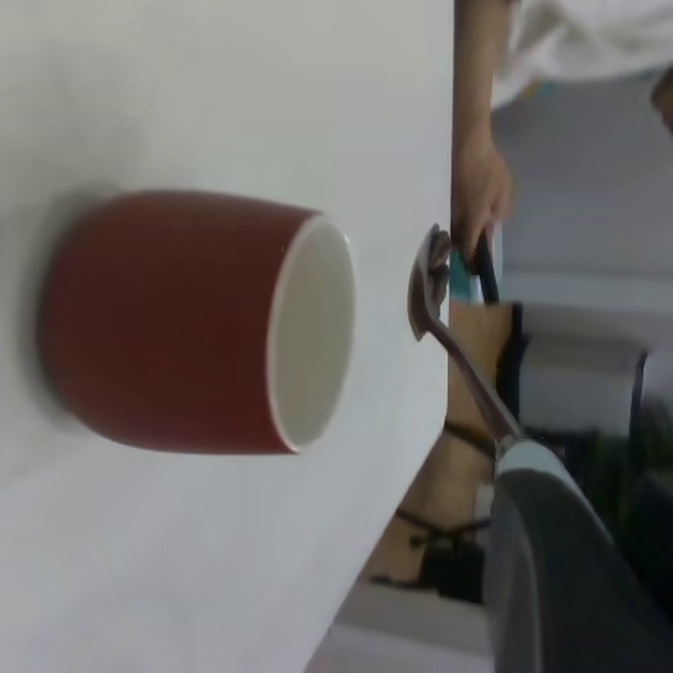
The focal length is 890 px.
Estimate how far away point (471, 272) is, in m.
1.225
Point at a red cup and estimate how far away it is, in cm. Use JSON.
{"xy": [180, 324], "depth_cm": 27.2}
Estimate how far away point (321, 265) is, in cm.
30.8
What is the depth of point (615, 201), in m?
1.536
